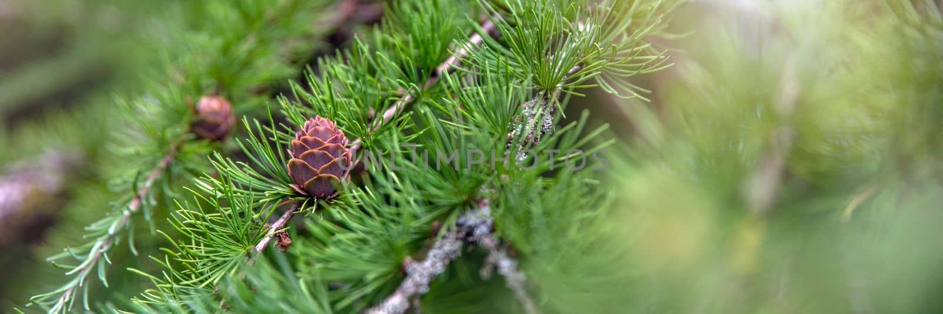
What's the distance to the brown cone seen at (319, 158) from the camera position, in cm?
Approx. 19.3 cm
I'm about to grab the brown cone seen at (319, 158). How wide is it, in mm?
Approx. 20 mm
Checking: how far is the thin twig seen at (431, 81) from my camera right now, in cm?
Approx. 23.2 cm
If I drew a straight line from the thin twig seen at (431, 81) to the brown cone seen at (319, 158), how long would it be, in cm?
Approx. 5.9 cm
